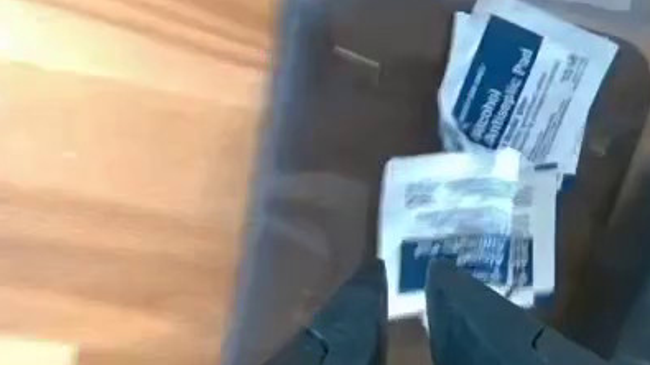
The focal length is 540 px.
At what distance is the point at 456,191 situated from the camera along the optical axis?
0.164 metres

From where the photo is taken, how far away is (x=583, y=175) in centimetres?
18.2

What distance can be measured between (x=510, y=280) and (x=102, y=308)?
137 mm

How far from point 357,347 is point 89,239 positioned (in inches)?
5.12

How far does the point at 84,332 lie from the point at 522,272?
5.88 inches

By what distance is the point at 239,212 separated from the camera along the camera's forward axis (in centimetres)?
17.6

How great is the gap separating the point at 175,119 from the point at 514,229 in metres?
0.113

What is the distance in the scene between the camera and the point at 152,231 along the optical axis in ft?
0.570

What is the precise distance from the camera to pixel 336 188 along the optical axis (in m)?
0.173

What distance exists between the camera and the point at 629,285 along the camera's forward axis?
0.192 m

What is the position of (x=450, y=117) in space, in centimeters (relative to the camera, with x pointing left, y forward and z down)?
(-3.9, 16.3, -2.0)

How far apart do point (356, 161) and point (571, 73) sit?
0.248 ft

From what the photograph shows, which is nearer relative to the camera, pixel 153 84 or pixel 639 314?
pixel 153 84

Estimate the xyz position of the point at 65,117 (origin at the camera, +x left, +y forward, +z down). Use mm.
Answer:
(75, 160, -19)

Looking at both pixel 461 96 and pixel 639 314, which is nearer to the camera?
pixel 461 96

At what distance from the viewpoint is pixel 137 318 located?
18.3cm

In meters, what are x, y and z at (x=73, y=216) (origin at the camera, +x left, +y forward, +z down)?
(0.077, 0.169, 0.010)

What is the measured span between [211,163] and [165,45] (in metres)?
0.037

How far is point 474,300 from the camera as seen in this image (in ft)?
0.268

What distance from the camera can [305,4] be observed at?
15.8 centimetres
